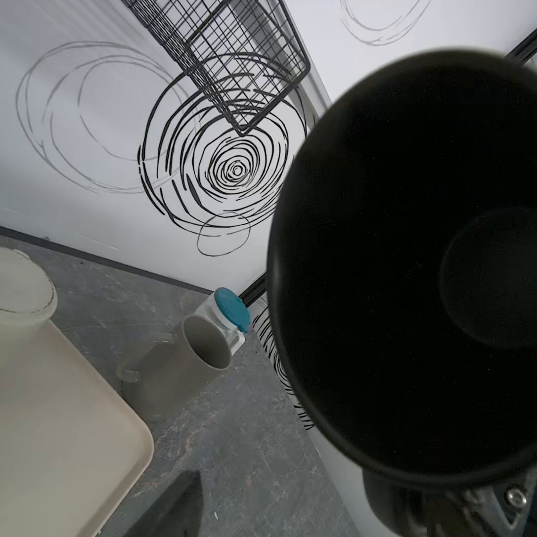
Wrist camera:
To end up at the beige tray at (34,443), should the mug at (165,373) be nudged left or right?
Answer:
left
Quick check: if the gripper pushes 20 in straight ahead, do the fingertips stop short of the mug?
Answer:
no
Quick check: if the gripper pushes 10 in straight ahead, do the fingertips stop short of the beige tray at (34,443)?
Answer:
no
